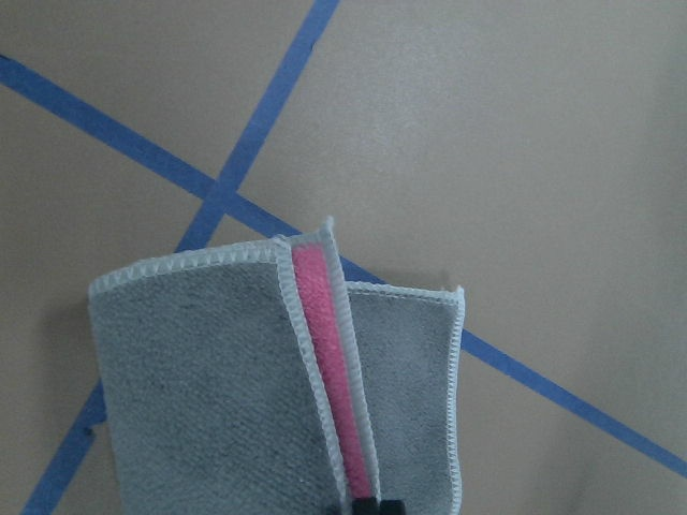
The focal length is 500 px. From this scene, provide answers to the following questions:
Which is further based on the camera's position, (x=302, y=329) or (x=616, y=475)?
(x=616, y=475)

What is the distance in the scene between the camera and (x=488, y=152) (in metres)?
0.277

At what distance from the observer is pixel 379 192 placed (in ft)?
0.818

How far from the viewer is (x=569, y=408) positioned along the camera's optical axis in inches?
11.90

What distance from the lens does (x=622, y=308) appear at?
12.63 inches

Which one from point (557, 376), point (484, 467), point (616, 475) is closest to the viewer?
point (484, 467)

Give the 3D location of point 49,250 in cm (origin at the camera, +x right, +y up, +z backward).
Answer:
(-11.0, 0.3, -18.7)

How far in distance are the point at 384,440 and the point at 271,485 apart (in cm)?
6.4

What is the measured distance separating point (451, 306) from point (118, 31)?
18.4 centimetres

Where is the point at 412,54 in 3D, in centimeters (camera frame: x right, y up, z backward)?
(3.6, 10.6, -25.7)

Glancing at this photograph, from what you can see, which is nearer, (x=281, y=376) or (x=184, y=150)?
(x=281, y=376)

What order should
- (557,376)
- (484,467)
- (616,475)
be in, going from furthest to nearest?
(616,475)
(557,376)
(484,467)

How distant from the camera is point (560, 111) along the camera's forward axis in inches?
11.76

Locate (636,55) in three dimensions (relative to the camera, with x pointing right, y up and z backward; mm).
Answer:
(192, 135, -326)

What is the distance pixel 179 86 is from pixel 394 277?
0.132 m

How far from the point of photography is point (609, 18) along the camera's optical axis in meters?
0.316

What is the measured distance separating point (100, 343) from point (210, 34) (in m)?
0.136

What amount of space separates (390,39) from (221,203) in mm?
121

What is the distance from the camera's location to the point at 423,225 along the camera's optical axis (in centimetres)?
26.0

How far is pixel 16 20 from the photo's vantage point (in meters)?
0.184

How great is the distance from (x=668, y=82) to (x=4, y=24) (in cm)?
38.3

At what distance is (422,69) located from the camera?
0.851 feet

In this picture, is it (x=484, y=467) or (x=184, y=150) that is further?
(x=484, y=467)
